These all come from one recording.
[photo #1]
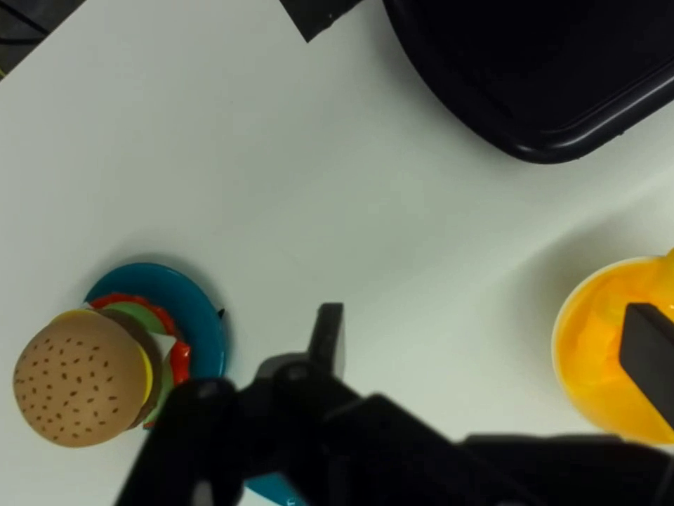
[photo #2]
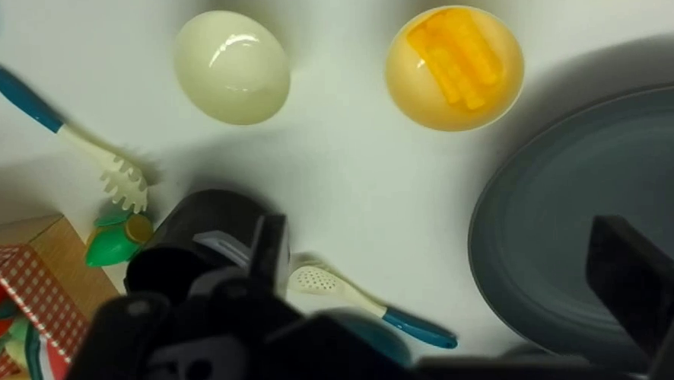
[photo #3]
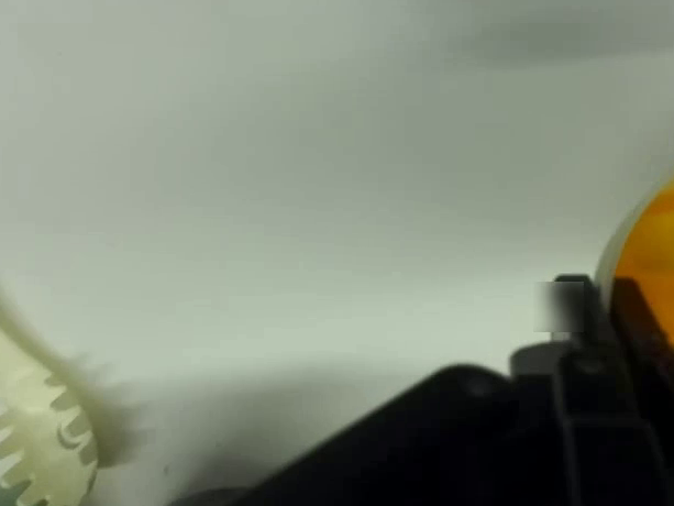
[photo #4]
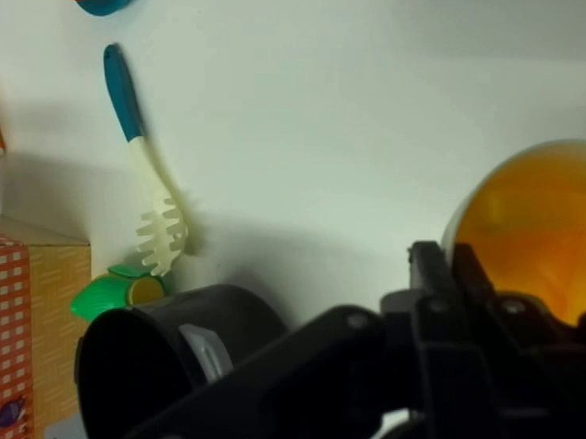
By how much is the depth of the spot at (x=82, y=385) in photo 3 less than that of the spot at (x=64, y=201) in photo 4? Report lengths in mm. 157mm.
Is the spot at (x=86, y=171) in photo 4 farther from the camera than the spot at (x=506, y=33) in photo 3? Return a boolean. True
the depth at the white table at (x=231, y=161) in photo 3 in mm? 300mm.
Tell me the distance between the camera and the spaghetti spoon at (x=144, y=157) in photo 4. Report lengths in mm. 397mm.
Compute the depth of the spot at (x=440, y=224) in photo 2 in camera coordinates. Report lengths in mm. 443mm.
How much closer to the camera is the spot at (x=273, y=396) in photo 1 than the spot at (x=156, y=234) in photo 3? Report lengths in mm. 198mm.
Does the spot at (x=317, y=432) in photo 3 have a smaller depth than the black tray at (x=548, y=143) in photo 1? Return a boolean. False
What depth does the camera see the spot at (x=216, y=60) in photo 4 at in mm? 357mm.
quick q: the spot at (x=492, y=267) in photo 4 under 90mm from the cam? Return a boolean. False
